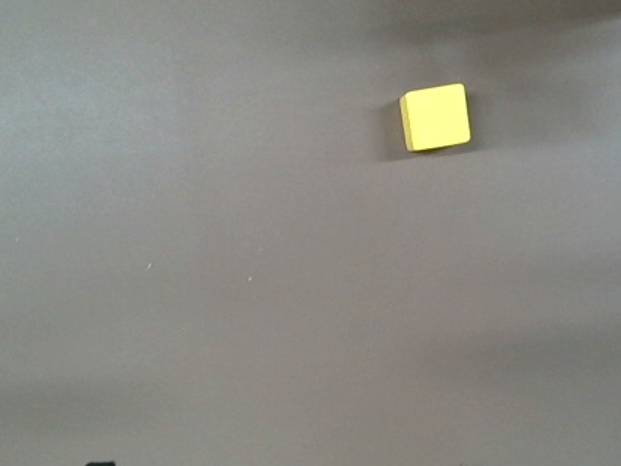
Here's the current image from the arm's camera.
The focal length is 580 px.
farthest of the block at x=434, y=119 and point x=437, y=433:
point x=437, y=433
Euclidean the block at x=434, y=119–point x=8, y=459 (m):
0.552
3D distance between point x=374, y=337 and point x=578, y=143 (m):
0.268
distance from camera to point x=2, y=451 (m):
0.604
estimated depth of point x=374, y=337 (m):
0.570
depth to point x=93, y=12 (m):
0.546
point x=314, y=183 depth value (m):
0.555
